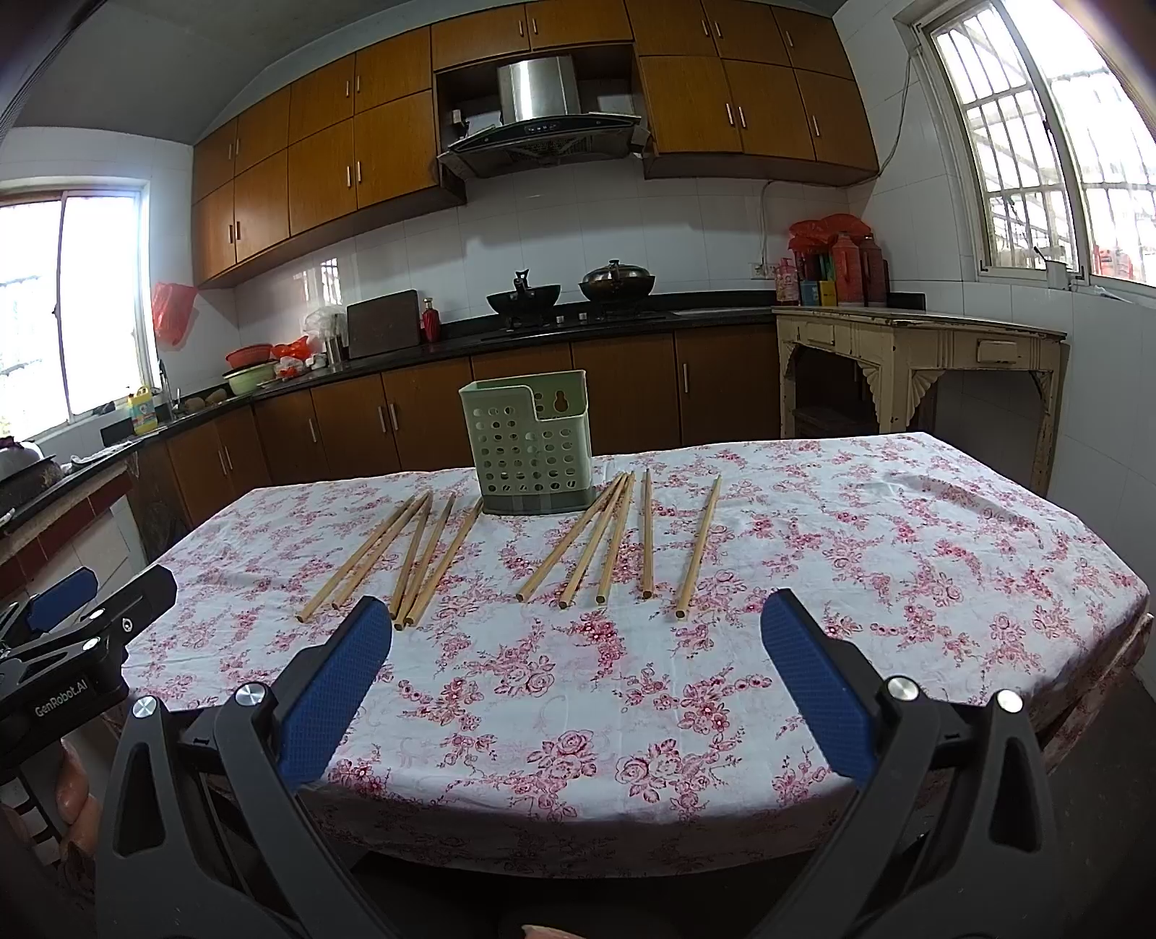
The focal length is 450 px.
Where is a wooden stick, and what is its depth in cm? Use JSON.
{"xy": [708, 513], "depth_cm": 43.7}
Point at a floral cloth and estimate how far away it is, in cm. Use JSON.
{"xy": [540, 738], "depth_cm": 21.7}
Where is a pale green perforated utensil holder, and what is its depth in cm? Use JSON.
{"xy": [527, 425], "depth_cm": 45.7}
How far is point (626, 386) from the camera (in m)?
1.64
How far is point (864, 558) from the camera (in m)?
0.32
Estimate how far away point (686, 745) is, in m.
0.20
